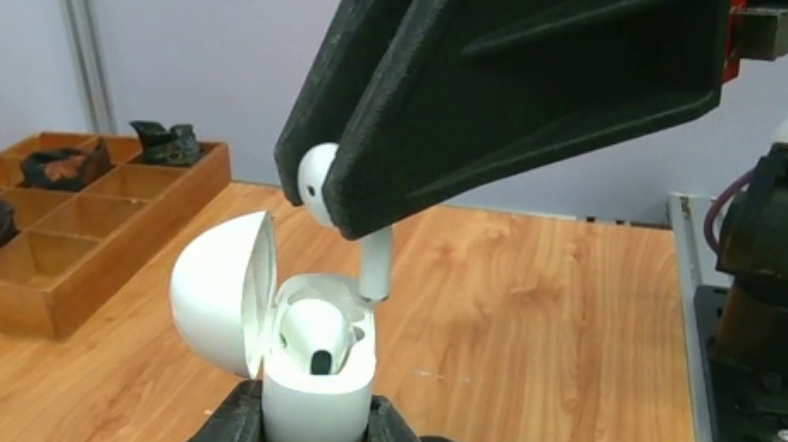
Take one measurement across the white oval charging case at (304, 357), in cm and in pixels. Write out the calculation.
True size ≈ 4.8 cm
Opposite edges: (209, 229), (362, 435)
Size in the image = √((362 - 209)² + (435 - 229)²) = 257 px
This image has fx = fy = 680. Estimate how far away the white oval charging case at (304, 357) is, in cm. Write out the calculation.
Depth = focal length · true size / size in the image = 680 · 4.8 / 257 = 12.7 cm
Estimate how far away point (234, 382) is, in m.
0.484
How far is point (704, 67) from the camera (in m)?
0.125
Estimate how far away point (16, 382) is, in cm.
49.4
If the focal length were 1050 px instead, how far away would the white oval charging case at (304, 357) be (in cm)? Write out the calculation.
Depth = focal length · true size / size in the image = 1050 · 4.8 / 257 = 19.6 cm
